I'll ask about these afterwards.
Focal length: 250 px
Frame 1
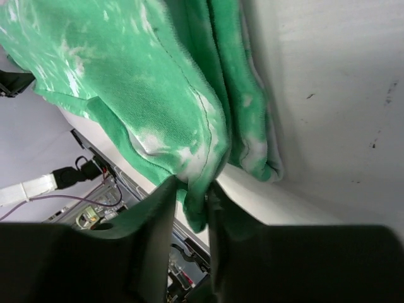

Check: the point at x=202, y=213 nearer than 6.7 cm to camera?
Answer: nope
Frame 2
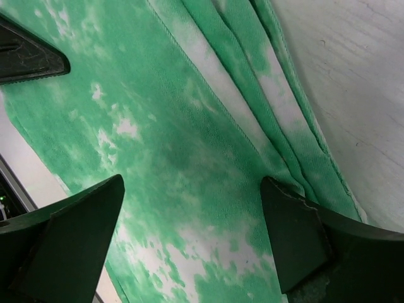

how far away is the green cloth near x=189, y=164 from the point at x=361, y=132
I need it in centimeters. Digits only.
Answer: 10.2
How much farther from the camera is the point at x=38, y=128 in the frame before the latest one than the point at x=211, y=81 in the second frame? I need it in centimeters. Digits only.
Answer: 81.2
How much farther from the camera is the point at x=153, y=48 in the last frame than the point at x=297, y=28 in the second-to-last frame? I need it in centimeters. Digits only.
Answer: 7.9
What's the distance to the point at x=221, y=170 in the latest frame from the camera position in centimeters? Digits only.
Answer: 16.0
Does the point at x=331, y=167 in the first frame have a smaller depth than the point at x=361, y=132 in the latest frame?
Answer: yep
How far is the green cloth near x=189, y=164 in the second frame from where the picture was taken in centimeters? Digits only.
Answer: 17.0
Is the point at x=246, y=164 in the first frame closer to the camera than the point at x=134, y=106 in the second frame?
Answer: yep
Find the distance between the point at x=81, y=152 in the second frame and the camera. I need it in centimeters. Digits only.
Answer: 21.5
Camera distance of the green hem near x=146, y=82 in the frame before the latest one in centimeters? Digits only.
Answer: 14.3
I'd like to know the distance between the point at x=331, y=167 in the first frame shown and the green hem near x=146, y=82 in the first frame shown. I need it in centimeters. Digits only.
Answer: 10.6
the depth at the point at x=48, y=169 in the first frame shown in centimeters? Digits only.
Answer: 102.4
